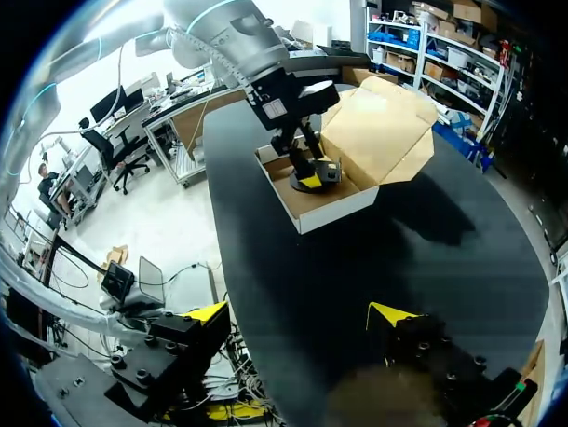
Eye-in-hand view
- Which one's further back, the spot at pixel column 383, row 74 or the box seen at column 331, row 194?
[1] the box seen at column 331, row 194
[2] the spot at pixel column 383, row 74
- [2]
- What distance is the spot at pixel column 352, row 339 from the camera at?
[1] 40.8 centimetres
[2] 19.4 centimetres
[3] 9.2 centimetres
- [2]
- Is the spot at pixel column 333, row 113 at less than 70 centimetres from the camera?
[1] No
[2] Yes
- [2]
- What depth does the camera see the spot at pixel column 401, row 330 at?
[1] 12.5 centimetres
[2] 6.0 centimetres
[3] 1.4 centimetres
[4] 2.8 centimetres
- [2]
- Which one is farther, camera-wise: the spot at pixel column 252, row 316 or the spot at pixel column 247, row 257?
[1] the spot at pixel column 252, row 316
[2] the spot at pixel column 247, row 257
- [2]
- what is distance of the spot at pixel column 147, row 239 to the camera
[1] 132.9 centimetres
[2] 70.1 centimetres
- [1]
